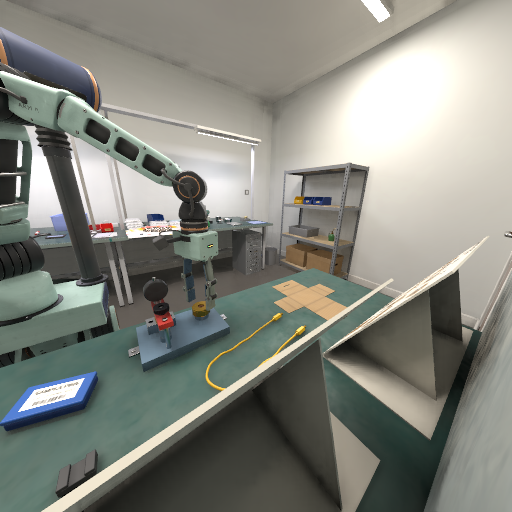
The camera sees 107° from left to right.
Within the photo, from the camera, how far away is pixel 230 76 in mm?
2574

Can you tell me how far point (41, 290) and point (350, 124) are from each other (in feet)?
10.110

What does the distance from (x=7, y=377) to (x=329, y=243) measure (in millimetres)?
2556

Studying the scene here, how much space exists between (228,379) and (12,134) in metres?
0.628

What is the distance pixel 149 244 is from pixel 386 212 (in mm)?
3171

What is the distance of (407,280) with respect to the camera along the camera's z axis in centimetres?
212.4

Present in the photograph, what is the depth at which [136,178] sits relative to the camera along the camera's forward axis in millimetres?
2450

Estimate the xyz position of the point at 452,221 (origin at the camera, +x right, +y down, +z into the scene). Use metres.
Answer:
(1.858, -0.326, 1.758)

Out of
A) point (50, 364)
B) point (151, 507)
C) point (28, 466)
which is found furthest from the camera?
point (50, 364)

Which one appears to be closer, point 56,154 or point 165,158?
point 165,158

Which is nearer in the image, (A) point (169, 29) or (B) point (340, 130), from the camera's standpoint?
(A) point (169, 29)

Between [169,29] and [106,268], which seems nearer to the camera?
[169,29]

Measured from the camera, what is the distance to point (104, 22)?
179.2 centimetres

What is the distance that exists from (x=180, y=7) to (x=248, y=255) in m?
2.492

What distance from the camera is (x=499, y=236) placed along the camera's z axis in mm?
1553

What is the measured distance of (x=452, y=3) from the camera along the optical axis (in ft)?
5.077

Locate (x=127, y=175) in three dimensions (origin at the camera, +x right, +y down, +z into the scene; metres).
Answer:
(-1.651, -1.034, 2.388)

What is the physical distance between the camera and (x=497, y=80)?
4.714 ft

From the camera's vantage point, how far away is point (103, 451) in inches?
10.42

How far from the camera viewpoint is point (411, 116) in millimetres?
1866

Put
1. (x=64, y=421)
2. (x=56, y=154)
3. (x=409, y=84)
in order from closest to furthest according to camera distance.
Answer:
1. (x=64, y=421)
2. (x=56, y=154)
3. (x=409, y=84)

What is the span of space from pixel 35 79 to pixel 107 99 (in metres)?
2.473

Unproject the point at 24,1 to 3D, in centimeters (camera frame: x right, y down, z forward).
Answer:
(-200.2, -220.1, 160.8)
